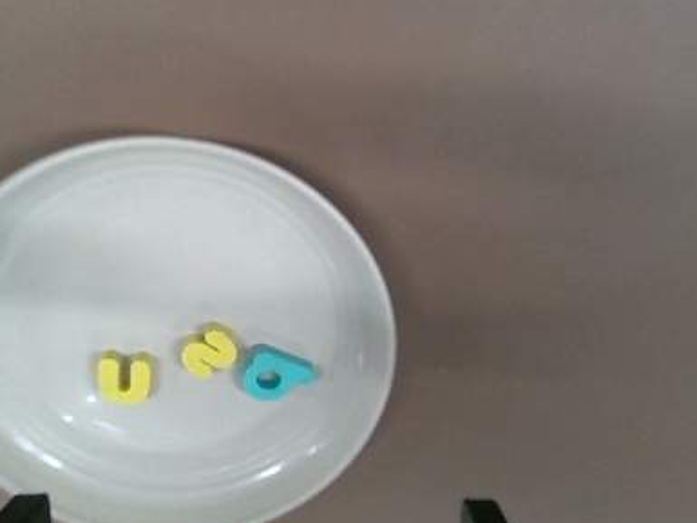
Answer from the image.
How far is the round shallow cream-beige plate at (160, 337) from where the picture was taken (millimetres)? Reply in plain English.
From the viewpoint of this photo, the round shallow cream-beige plate at (160, 337) is 315 mm away.
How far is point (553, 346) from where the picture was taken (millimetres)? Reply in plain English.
From the viewpoint of this photo, point (553, 346) is 348 mm away.
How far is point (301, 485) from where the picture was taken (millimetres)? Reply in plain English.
From the viewpoint of this photo, point (301, 485) is 338 mm away.
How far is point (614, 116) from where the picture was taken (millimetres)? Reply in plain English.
From the viewpoint of this photo, point (614, 116) is 306 mm away.
